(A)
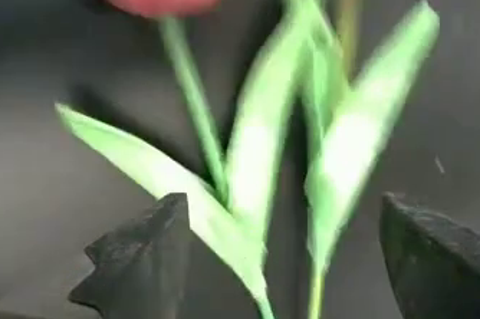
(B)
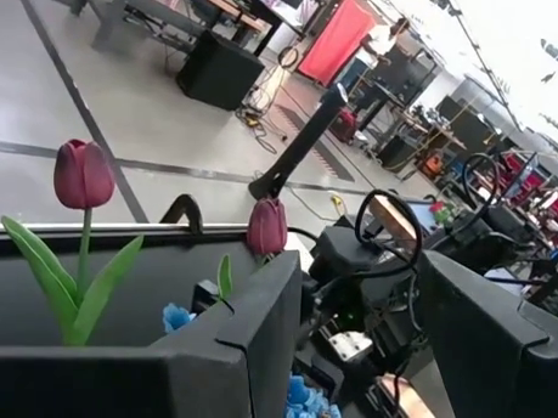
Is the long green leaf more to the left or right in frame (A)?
right
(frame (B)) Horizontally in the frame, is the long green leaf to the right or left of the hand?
left
